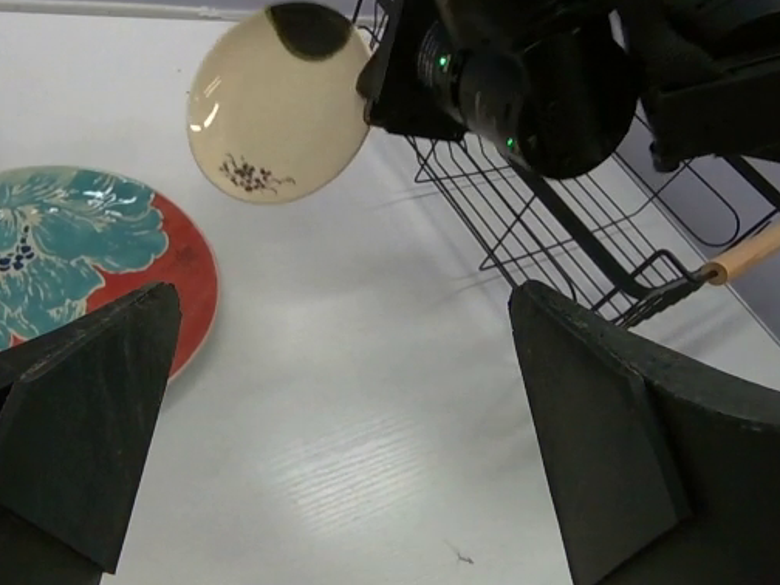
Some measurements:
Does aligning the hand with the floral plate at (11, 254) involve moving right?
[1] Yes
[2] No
[2] No
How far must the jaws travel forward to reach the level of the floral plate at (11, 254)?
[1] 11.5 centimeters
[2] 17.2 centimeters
[2] 17.2 centimeters
